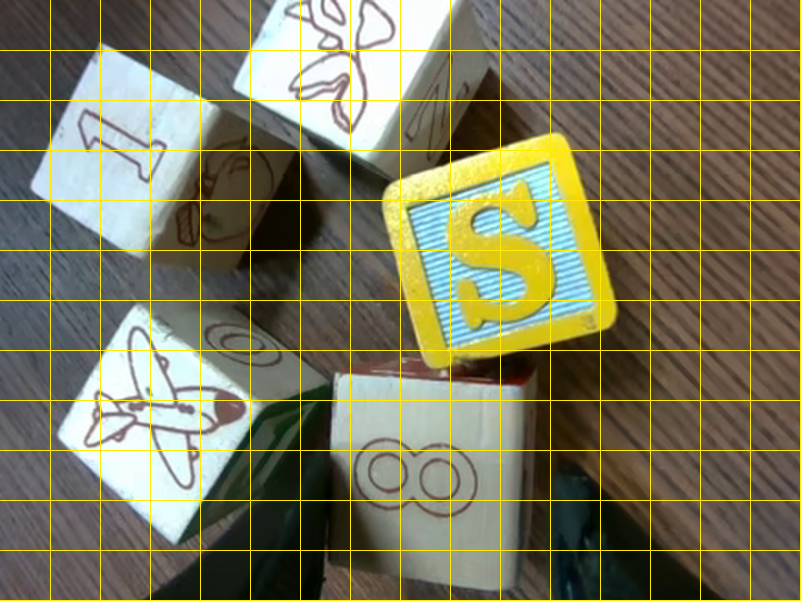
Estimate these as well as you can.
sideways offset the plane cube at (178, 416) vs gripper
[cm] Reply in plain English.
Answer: Taken left-right from the claw, the plane cube at (178, 416) is located 4 centimeters to the left.
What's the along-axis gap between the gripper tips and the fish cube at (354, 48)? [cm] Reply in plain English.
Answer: Depth-wise, along the approach, the fish cube at (354, 48) lies in front of the fingers by 3 centimeters.
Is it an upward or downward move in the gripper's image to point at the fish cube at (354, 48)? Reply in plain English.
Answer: In the wrist camera image, pointing straight at the fish cube at (354, 48) requires the gripper to move up.
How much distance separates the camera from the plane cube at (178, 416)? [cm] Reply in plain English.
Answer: In this image, the depth of the plane cube at (178, 416) is roughly 10 centimeters.
